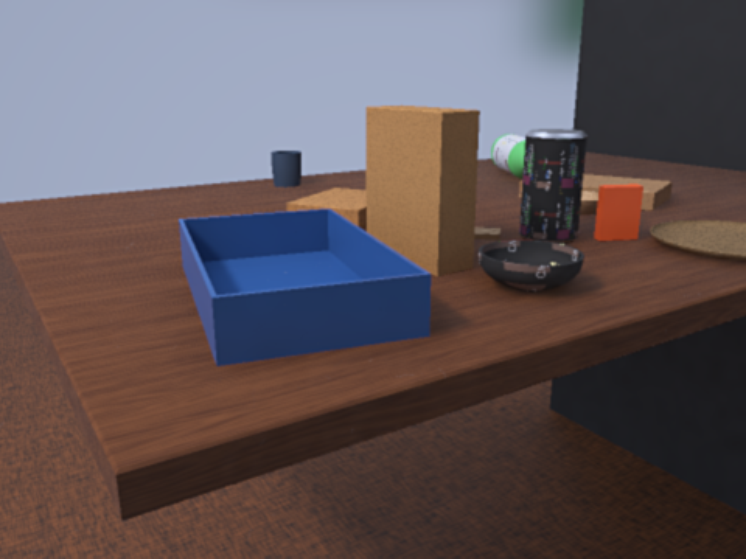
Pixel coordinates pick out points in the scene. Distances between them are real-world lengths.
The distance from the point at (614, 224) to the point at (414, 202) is 10.4 inches.
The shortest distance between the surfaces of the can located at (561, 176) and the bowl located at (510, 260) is 4.4 inches.
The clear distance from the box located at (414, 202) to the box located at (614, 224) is 7.6 inches.
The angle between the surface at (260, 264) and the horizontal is 1 deg.
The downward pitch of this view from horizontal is 17 deg.
